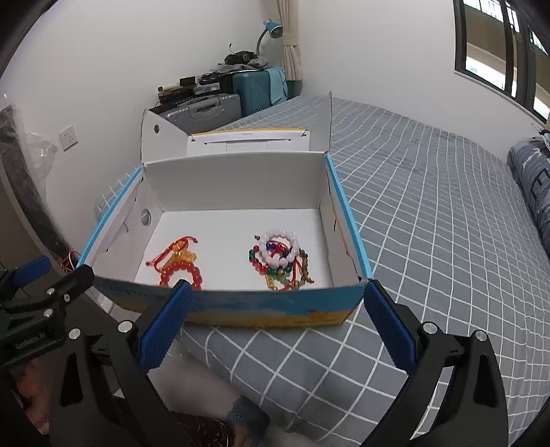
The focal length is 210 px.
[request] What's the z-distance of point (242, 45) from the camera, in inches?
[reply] 39.3in
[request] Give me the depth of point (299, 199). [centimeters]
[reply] 38.5cm
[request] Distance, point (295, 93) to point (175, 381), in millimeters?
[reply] 1758mm
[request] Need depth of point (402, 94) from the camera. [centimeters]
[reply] 88.4cm
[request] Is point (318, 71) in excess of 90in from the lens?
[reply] no
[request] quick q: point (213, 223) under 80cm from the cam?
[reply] yes
